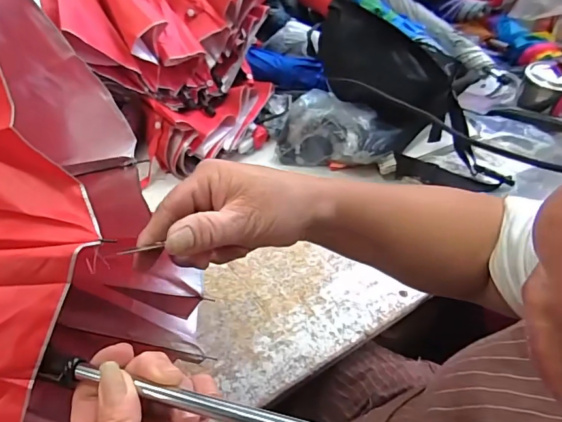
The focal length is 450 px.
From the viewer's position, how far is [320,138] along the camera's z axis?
0.715 metres

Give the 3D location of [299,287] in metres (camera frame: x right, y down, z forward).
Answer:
(0.023, 0.100, 0.585)

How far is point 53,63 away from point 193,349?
244 millimetres

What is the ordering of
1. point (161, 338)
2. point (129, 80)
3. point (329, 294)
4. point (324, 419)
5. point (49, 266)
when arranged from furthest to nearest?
point (129, 80) → point (329, 294) → point (324, 419) → point (161, 338) → point (49, 266)

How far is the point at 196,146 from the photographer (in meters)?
0.704

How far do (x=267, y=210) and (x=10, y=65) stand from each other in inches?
7.67

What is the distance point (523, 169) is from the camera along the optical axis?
67.1 cm

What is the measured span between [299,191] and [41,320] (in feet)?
0.574

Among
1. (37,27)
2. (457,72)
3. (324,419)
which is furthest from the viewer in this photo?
(457,72)

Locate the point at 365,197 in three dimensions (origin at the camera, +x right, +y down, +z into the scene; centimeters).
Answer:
(6.2, -1.0, 33.8)

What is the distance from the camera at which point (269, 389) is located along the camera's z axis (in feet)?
1.597

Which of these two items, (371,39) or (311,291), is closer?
(311,291)

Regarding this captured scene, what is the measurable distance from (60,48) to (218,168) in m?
0.122

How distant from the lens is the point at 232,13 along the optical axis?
30.01 inches

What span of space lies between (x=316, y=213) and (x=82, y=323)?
0.757 feet

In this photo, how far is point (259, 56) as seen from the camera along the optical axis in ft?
2.718

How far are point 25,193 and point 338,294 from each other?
0.416 meters

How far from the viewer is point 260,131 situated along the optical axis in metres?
0.769

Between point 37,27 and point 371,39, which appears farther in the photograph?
point 371,39

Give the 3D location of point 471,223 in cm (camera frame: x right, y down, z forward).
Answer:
(15.2, 1.1, 37.1)

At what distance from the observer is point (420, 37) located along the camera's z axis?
847 millimetres

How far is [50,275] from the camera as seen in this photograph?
231 millimetres

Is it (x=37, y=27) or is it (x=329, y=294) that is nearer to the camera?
(x=37, y=27)
